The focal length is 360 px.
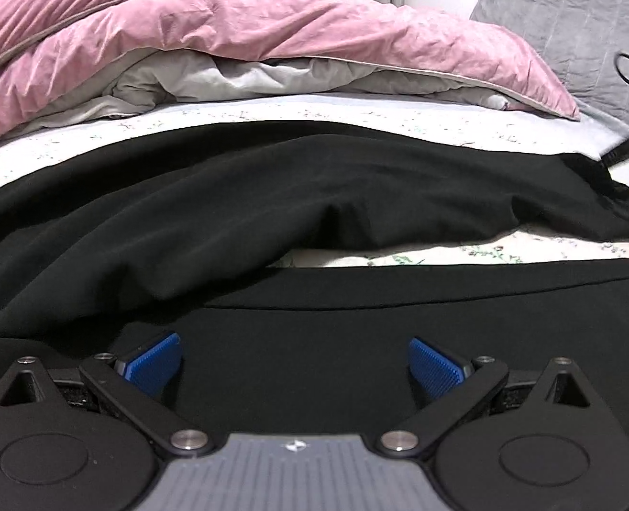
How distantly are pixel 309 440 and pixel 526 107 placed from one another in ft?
2.783

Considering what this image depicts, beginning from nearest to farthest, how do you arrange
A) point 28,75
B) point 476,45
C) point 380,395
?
point 380,395 → point 28,75 → point 476,45

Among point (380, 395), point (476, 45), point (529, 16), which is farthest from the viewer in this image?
point (529, 16)

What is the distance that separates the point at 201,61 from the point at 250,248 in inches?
17.43

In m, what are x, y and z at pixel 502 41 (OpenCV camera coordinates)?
(0.443, -0.493, 0.624)

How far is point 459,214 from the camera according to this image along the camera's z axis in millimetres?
226

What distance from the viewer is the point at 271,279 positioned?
18.3 cm

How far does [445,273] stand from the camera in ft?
0.645

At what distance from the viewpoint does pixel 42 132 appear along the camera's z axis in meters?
0.414

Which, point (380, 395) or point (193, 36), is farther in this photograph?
point (193, 36)

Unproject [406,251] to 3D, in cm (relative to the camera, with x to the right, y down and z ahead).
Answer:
(5.7, -0.2, 21.2)

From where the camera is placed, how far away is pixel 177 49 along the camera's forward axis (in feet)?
1.473

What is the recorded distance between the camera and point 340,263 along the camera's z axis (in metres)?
0.200

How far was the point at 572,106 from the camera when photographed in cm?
68.8

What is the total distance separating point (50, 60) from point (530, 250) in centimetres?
67.3

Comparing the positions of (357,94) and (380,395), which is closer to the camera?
(380,395)

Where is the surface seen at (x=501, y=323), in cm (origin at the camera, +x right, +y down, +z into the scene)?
(10.1, 3.6, 17.0)

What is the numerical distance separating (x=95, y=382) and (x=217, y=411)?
6.0cm

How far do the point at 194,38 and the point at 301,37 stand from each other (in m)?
0.171

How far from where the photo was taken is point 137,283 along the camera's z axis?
0.149m

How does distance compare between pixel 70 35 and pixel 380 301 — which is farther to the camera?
pixel 70 35

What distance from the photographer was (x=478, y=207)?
230mm

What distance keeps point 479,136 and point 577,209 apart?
175 mm
